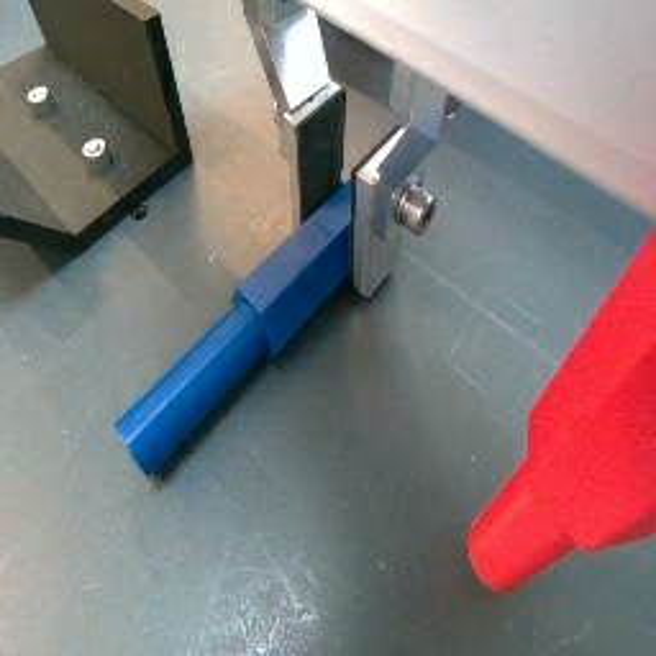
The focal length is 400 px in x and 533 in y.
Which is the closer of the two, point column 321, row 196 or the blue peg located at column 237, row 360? the blue peg located at column 237, row 360
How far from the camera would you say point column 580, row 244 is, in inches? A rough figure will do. 6 in
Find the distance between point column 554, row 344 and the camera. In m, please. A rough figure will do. 0.14 m
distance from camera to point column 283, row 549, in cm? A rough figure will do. 11 cm
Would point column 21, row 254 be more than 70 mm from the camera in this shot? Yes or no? yes
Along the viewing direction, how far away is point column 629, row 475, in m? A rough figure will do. 0.05 m
